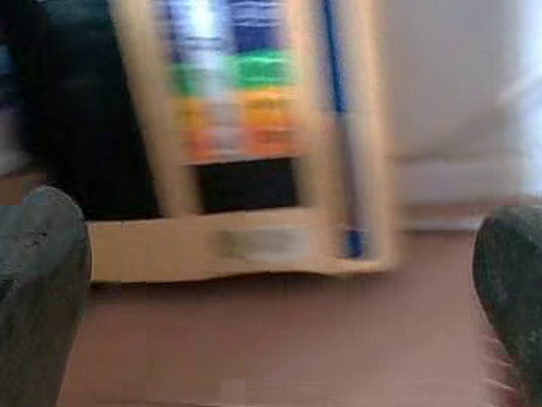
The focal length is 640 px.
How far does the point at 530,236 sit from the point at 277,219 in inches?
11.33

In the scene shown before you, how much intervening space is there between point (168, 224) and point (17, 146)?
0.334 feet

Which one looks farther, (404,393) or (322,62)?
(322,62)

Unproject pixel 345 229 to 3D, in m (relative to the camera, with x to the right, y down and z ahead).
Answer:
(0.044, 0.015, 0.372)

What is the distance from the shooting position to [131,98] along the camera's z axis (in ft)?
1.204

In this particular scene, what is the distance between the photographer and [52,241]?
0.083 meters

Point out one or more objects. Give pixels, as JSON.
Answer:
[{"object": "beige water ionizer", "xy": [230, 95]}]

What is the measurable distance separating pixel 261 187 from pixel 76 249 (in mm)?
283

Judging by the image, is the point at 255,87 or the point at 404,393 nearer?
the point at 404,393

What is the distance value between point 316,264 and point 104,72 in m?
0.170

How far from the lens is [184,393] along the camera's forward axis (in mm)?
328

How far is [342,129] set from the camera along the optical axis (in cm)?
35.3

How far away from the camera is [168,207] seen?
1.268 ft

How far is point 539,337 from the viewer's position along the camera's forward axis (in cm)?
8.4

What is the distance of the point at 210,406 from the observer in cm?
31.7

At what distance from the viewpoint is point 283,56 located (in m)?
0.343

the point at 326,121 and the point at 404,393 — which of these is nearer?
the point at 404,393

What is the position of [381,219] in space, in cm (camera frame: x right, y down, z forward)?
(6.5, 0.9, 37.2)
